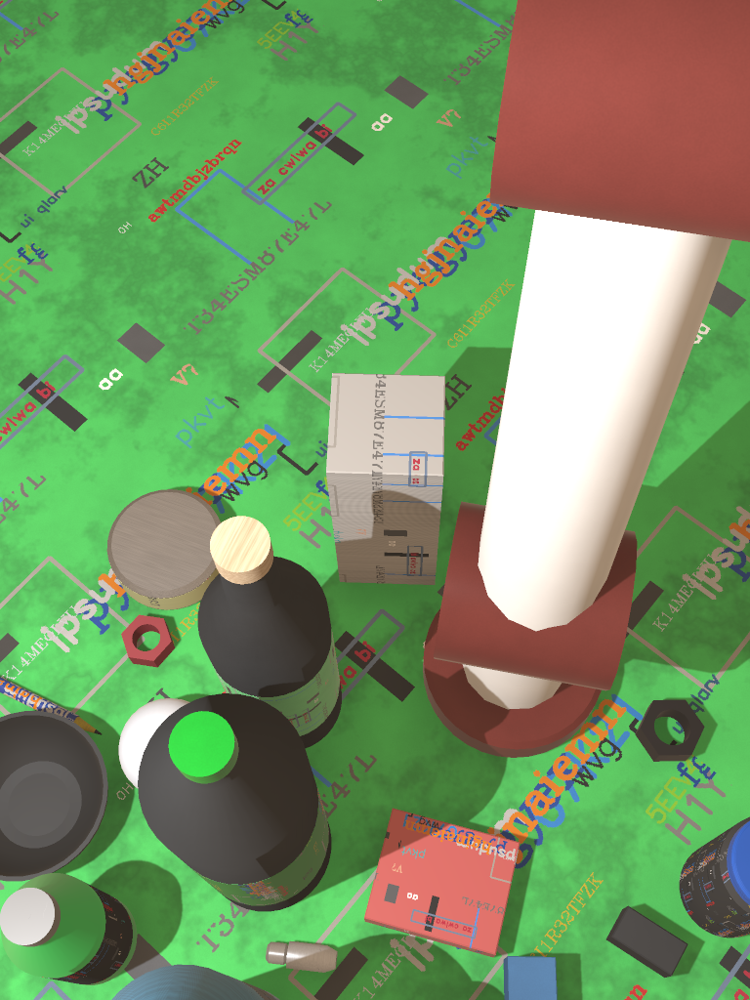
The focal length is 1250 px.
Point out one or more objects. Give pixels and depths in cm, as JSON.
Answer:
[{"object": "can", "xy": [164, 549], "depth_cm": 90.1}, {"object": "nut", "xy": [680, 715], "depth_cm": 86.7}]

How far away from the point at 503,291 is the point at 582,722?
36.8 cm

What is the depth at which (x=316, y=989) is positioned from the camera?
0.813 meters

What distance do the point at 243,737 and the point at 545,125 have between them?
33.4 cm

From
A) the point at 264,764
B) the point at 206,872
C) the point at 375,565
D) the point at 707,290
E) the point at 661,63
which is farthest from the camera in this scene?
the point at 375,565

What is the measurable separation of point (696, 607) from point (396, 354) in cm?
30.6

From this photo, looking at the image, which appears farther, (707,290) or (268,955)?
(268,955)

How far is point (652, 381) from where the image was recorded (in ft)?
1.651

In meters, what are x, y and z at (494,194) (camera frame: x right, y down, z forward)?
(0.040, -0.101, 0.415)

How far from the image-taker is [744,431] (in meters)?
0.970

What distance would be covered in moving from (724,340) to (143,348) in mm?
468

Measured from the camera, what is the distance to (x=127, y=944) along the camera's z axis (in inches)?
31.50

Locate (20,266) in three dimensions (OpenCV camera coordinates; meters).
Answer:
(-0.296, -0.195, 1.042)

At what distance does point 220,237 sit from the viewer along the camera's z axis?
3.445 feet

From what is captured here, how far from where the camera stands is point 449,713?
85.0 centimetres

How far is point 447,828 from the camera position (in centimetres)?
82.7

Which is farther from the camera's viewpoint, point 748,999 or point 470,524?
point 748,999

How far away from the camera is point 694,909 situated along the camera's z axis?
802 millimetres
